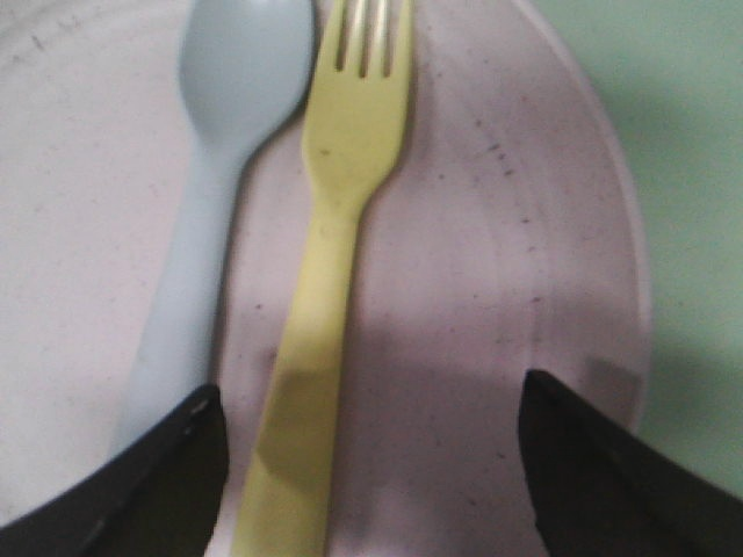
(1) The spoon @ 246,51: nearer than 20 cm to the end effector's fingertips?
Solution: Yep
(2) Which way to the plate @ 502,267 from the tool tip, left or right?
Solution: Right, judging by the image.
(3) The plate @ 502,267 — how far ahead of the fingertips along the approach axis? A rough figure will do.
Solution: Roughly 4 cm ahead of the tips.
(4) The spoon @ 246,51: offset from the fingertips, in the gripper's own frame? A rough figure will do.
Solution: It's 3 cm to the left, 7 cm up and 6 cm forward in the gripper's frame.
